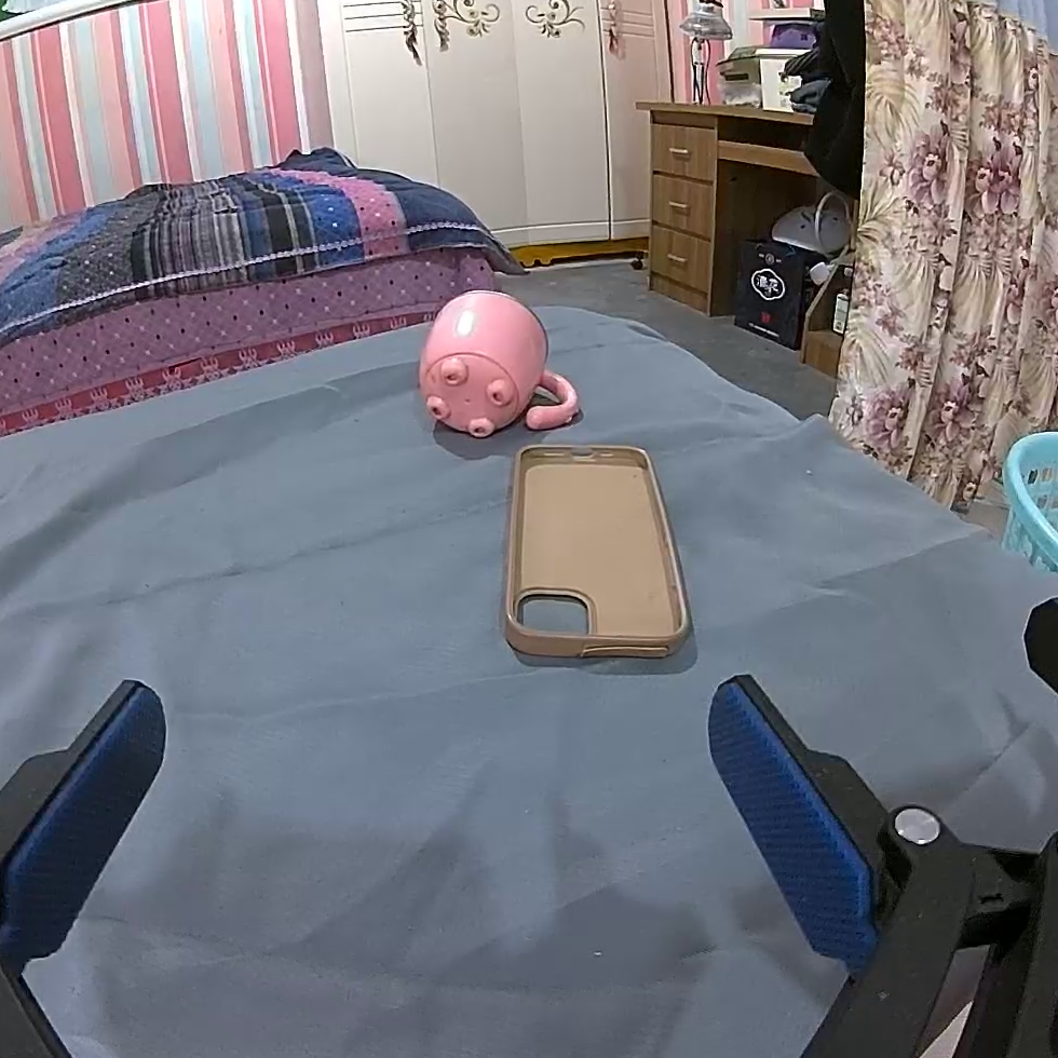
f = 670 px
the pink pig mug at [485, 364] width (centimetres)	8
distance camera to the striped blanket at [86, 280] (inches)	43
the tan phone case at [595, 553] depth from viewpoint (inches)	12
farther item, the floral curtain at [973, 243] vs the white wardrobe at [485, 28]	white wardrobe
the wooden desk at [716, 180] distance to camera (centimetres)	186
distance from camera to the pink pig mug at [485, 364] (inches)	15
